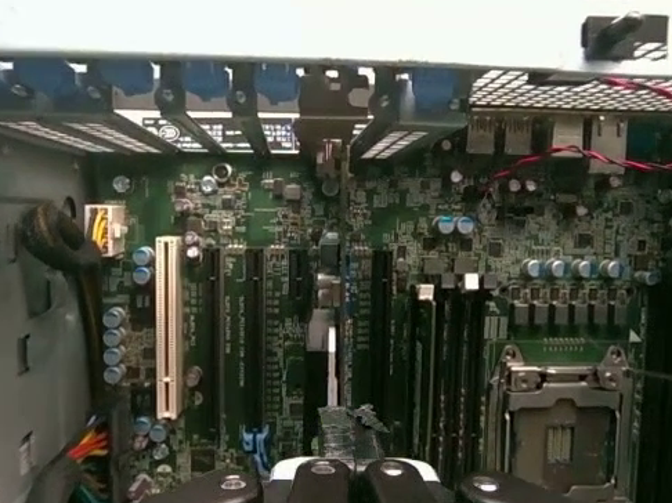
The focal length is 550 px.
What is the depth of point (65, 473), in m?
0.214
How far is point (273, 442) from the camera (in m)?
0.273
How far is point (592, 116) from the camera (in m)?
0.239
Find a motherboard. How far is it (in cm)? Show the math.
Pixel: (454, 301)
Opposite edges: (104, 304), (646, 319)
Size in pixels = sqrt((646 - 104)^2 + (319 - 304)^2) = 542 px
True size ≈ 27.3 cm
Distance = focal length * true size / size in pixels = 550 * 27.3 / 542 = 27.7 cm
